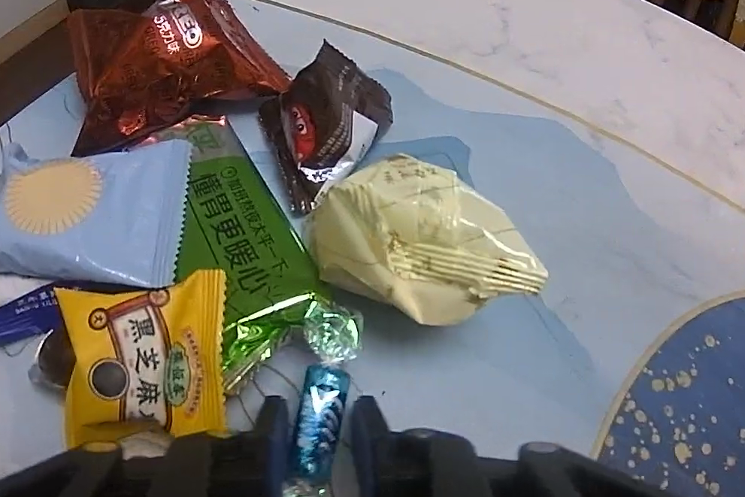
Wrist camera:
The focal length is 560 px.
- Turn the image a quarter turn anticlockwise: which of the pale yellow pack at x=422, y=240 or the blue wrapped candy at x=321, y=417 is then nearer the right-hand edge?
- the blue wrapped candy
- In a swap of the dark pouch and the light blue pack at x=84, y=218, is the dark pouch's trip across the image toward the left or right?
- left
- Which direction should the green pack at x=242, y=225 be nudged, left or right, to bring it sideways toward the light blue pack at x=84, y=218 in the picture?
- left
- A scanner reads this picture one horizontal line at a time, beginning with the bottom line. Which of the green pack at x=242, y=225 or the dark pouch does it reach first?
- the green pack
